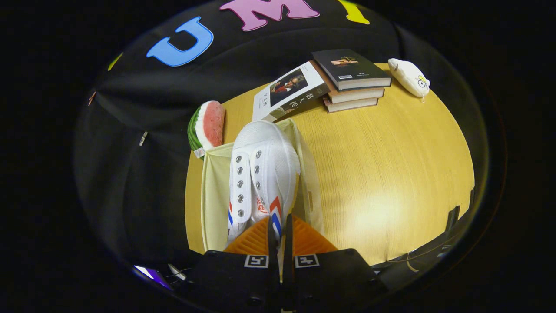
### How far does the camera sit from the box at 213,191, in inches? Digits only.
9.2

### How far does the camera sit from the shoe at 260,174, in inches? Digits only.
5.7

### How far does the camera sit from pixel 392,161, in inches? Digits only.
10.6

### How far does the camera sit from pixel 165,113, in inches? Digits only.
23.2

### How far does the camera sit from pixel 271,118, in inches? Digits only.
16.0

